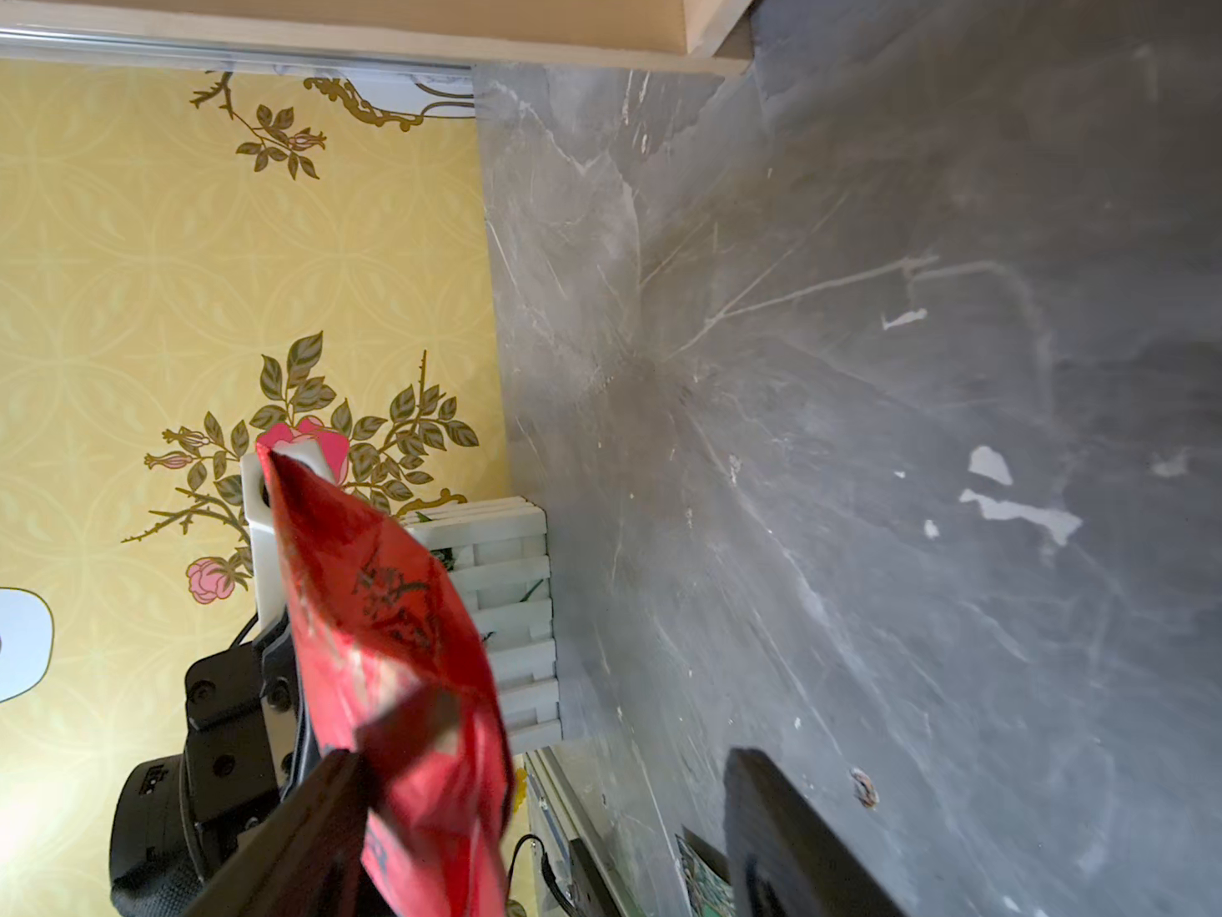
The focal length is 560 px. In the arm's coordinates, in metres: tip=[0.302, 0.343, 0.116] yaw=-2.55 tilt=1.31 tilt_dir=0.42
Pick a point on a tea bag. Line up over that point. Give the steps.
Tea bag: at (393, 649)
Spot straight below the gripper: (538, 778)
Offset right in the image ≈ -0.007 m
Offset up in the image ≈ 0.022 m
Image right, in the arm's axes = (cos(yaw), sin(yaw)) = (cos(-2.55), sin(-2.55)) = (-0.830, -0.558)
Image up, in the arm's axes = (-sin(yaw), cos(yaw)) = (0.558, -0.830)
Move = offset right × image right + offset up × image up = -0.007 × (-0.830, -0.558) + 0.022 × (0.558, -0.830) = (0.018, -0.014) m
Goal = tip + move = (0.302, 0.343) + (0.018, -0.014) = (0.320, 0.329) m
Length of the move = √(0.018² + (-0.014)²) = 0.023 m
Already lined up (within 0.02 m)? 0.023 ≥ 0.02, so no
